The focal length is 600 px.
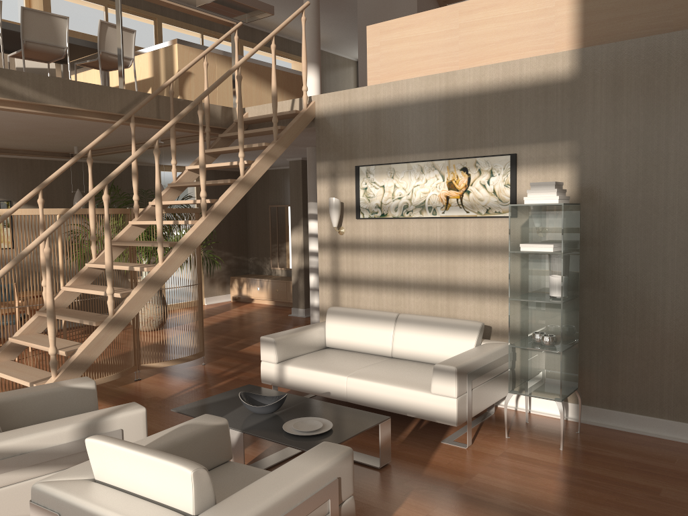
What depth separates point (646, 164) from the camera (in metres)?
4.03

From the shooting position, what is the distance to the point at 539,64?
4.42 metres

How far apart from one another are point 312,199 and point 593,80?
399 centimetres

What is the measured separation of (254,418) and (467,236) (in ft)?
7.48

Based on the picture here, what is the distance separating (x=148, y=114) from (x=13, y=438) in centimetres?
357

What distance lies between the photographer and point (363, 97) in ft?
17.7

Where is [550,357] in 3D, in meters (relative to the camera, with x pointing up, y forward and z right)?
(-0.70, 4.24, 1.47)

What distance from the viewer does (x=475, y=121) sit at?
476cm

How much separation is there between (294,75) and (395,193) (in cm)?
406

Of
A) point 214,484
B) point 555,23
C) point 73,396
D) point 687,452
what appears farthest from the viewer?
point 555,23

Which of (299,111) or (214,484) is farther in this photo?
(299,111)

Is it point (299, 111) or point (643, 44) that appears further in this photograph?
point (299, 111)

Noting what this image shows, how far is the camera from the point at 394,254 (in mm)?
5317

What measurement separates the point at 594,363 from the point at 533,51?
242 centimetres

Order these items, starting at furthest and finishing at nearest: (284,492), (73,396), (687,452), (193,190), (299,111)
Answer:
(193,190) > (299,111) > (687,452) > (73,396) > (284,492)

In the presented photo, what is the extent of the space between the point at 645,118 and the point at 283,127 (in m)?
3.00

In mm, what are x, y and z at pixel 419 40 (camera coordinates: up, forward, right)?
(1909, 5232, 664)

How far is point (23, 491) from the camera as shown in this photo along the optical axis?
269 centimetres

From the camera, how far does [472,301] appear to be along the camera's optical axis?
488 cm

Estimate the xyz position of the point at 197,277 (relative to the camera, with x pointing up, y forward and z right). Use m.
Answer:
(-0.20, 6.12, -1.51)

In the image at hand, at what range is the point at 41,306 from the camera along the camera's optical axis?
294 inches

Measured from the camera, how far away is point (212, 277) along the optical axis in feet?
34.8

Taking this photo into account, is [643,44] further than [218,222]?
No
